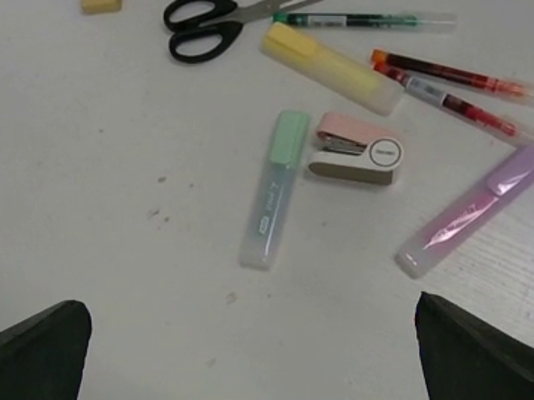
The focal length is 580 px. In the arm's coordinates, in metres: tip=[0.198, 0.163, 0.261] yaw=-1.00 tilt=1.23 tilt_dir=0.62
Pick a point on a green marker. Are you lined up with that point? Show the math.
Green marker: pixel (431, 22)
Spot straight below the gripper: (325, 393)
Error right in the picture: about 0.095 m
Error up in the picture: about 0.270 m
Picture right, in the arm's axes = (cos(yaw), sin(yaw)) = (cos(-1.00), sin(-1.00)) = (0.540, -0.841)
Picture up, in the arm's axes = (-sin(yaw), cos(yaw)) = (0.841, 0.540)
Move = error right * picture right + error up * picture up = 0.095 * (0.540, -0.841) + 0.270 * (0.841, 0.540) = (0.278, 0.066) m
Target = tip + move = (0.198, 0.163) + (0.278, 0.066) = (0.476, 0.229) m
Length of the move = sqrt(0.278^2 + 0.066^2) = 0.286 m
Lined up (within 0.02 m)? 0.286 >= 0.02, so no
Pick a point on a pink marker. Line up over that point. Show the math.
Pink marker: pixel (473, 210)
Spot straight below the gripper: (325, 393)
Error right in the picture: about 0.105 m
Error up in the picture: about 0.114 m
Picture right, in the arm's axes = (cos(yaw), sin(yaw)) = (cos(-1.00), sin(-1.00)) = (0.540, -0.841)
Picture up, in the arm's axes = (-sin(yaw), cos(yaw)) = (0.841, 0.540)
Move = error right * picture right + error up * picture up = 0.105 * (0.540, -0.841) + 0.114 * (0.841, 0.540) = (0.153, -0.027) m
Target = tip + move = (0.198, 0.163) + (0.153, -0.027) = (0.351, 0.136) m
Length of the move = sqrt(0.153^2 + (-0.027)^2) = 0.155 m
Lined up before the move (within 0.02 m)? 0.155 >= 0.02, so no
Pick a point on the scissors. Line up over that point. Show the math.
Scissors: pixel (225, 22)
Spot straight below the gripper: (325, 393)
Error right in the picture: about -0.065 m
Error up in the picture: about 0.289 m
Picture right, in the arm's axes = (cos(yaw), sin(yaw)) = (cos(-1.00), sin(-1.00)) = (0.540, -0.841)
Picture up, in the arm's axes = (-sin(yaw), cos(yaw)) = (0.841, 0.540)
Move = error right * picture right + error up * picture up = -0.065 * (0.540, -0.841) + 0.289 * (0.841, 0.540) = (0.208, 0.211) m
Target = tip + move = (0.198, 0.163) + (0.208, 0.211) = (0.406, 0.374) m
Length of the move = sqrt(0.208^2 + 0.211^2) = 0.296 m
Lined up before the move (within 0.02 m)? 0.296 >= 0.02, so no
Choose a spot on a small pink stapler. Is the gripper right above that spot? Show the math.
Small pink stapler: pixel (363, 152)
Spot straight below the gripper: (325, 393)
Error right in the picture: about 0.036 m
Error up in the picture: about 0.155 m
Picture right, in the arm's axes = (cos(yaw), sin(yaw)) = (cos(-1.00), sin(-1.00)) = (0.540, -0.841)
Picture up, in the arm's axes = (-sin(yaw), cos(yaw)) = (0.841, 0.540)
Move = error right * picture right + error up * picture up = 0.036 * (0.540, -0.841) + 0.155 * (0.841, 0.540) = (0.150, 0.053) m
Target = tip + move = (0.198, 0.163) + (0.150, 0.053) = (0.348, 0.216) m
Length of the move = sqrt(0.150^2 + 0.053^2) = 0.159 m
Lined up (within 0.02 m)? 0.159 >= 0.02, so no
